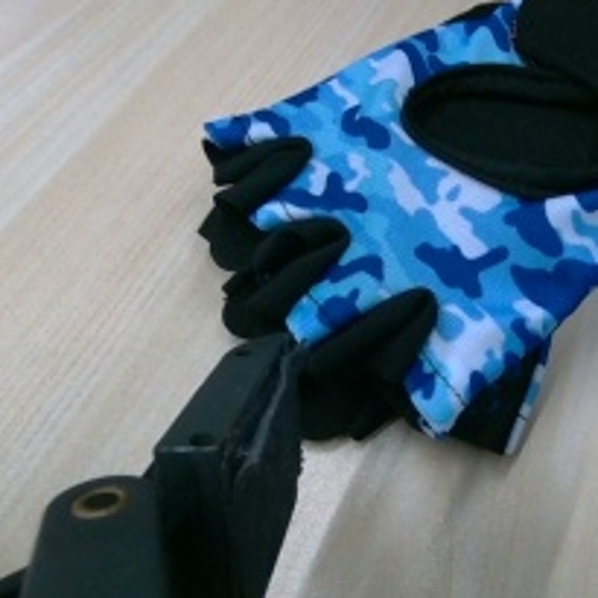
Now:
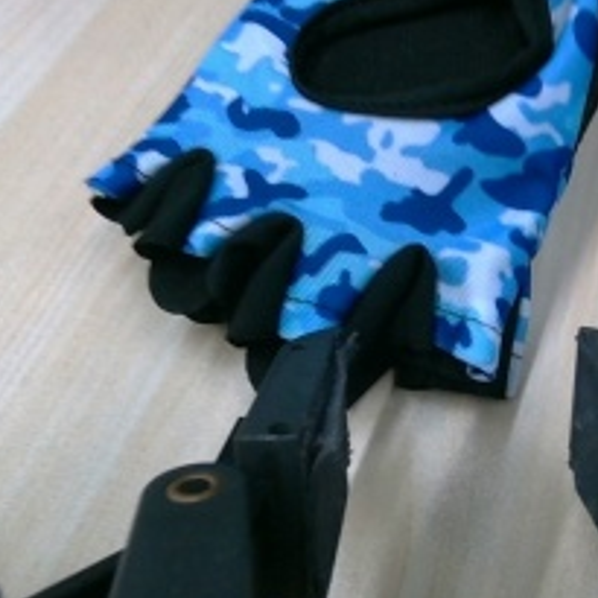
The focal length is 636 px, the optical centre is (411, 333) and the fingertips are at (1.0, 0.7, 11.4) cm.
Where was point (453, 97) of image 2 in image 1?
[524, 179]
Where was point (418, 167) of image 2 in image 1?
[467, 230]
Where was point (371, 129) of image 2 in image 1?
[445, 179]
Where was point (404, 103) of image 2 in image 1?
[482, 168]
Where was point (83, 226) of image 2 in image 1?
[146, 259]
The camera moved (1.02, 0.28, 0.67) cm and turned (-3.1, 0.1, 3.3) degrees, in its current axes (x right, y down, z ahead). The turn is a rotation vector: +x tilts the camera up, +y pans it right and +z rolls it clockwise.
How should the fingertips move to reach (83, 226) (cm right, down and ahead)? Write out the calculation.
In image 1: (146, 259)
Lens distortion: small
With the camera's turn undone = (146, 259) rotated by (3.1, -0.1, -3.3) degrees = (138, 239)
Shift in x = 138 − 83 = 55 px
Pixels from centre = 138 − 411 = -273 px
Depth = (focal length × move right − pixels from centre × move ahead) ÷ shift = (636 × 1.02 − (-273) × 0.67) ÷ 55 = (648.72 − (-182.91)) ÷ 55 = 831.63 ÷ 55 = 15.1 cm
Right of the camera = (x − centre x) × depth ÷ focal length = (83 − 411) × 15.1 ÷ 636 = -7.8 cm
Down from the camera = (y − centre y) × depth ÷ focal length = (226 − 333) × 15.1 ÷ 636 = -2.5 cm
From the fingertips = (right, down, depth) − fingertips = (-7.8, -2.5, 15.1) − (1.0, 0.7, 11.4) = (-8.8, -3.2, 3.7) cm
If I closed now, would that point be between the fingertips? no
